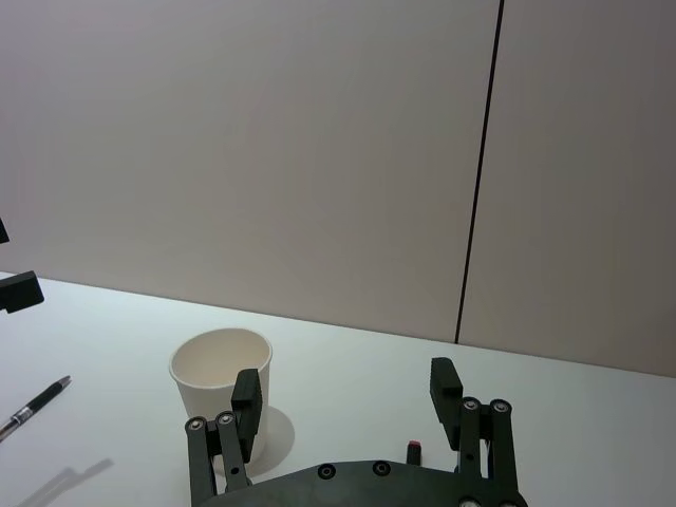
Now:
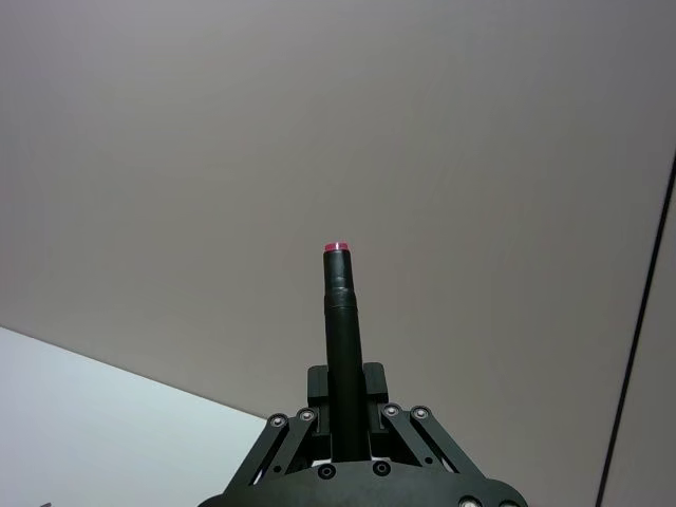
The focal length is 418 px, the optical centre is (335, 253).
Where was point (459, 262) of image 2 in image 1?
[353, 166]
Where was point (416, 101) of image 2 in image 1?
[307, 39]
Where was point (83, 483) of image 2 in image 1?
[91, 364]
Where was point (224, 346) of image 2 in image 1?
[182, 255]
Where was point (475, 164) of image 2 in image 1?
[356, 88]
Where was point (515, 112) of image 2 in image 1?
[381, 45]
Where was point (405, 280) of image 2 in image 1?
[315, 184]
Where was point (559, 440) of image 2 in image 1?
[432, 286]
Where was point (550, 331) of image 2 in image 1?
[420, 210]
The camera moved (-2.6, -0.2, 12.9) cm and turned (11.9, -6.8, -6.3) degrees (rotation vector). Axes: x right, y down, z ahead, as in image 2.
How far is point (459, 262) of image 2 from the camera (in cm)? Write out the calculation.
Same point in image 1: (353, 166)
Lens distortion: small
Without the rotation = (353, 166) rotated by (-11.9, 6.8, 6.3) degrees = (407, 259)
Disparity in x = 407 - 459 = -52 px
Pixels from centre = 407 - 335 = 72 px
Depth = (focal length · move right - pixels from centre · move ahead) / disparity = (418 · (-2.6) - 72 · 12.9) / (-52) = (-1086.8 - 928.8) / (-52) = -2015.6 / (-52) = 38.8 cm
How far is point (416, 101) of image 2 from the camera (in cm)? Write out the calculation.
Same point in image 1: (307, 39)
Lens distortion: small
Without the rotation = (307, 39) rotated by (-11.9, 6.8, 6.3) degrees = (374, 140)
Disparity in x = 374 - 416 = -42 px
Pixels from centre = 374 - 335 = 39 px
Depth = (focal length · move right - pixels from centre · move ahead) / disparity = (418 · (-2.6) - 39 · 12.9) / (-42) = (-1086.8 - 503.1) / (-42) = -1589.9 / (-42) = 37.9 cm
